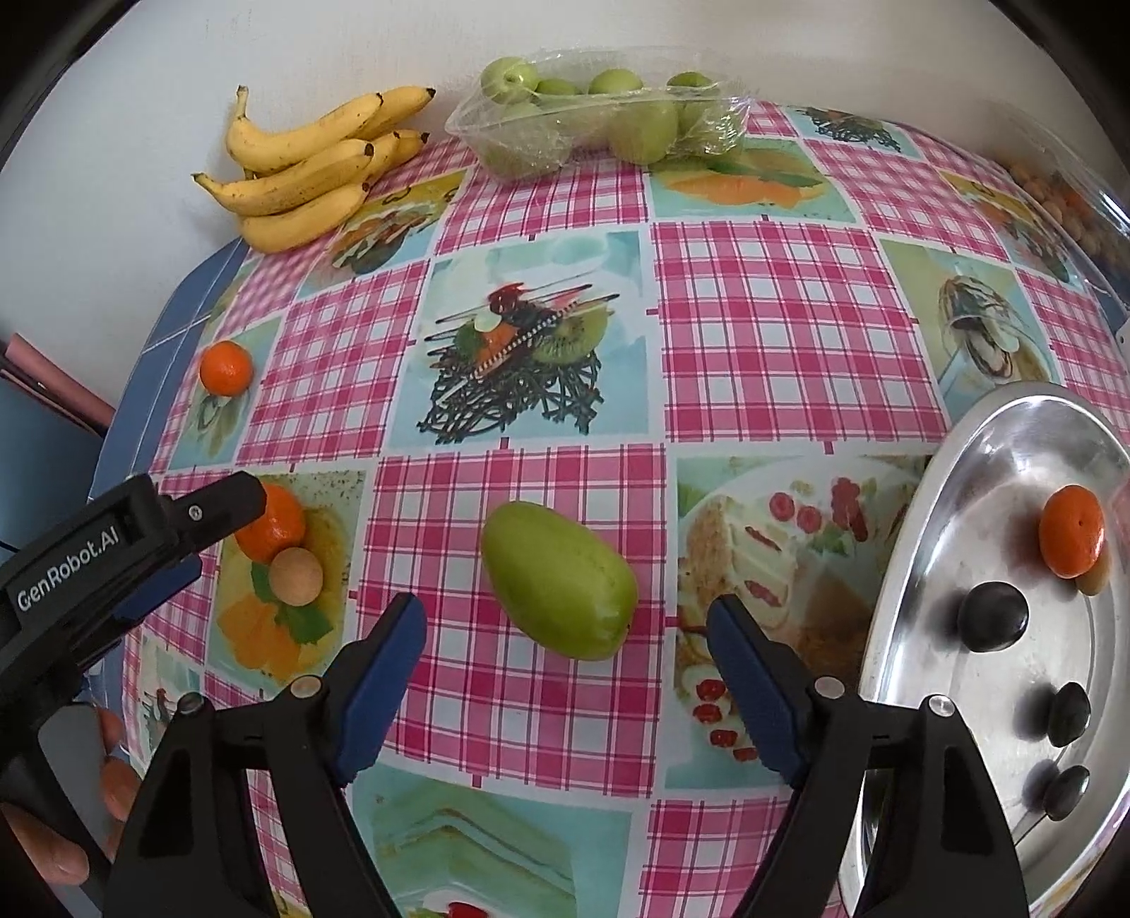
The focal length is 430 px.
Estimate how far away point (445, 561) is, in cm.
15.8
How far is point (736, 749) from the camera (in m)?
0.112
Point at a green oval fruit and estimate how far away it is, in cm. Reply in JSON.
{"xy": [558, 577], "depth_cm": 11.3}
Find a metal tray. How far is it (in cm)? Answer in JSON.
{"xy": [910, 565], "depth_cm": 8.9}
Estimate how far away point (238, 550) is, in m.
0.191
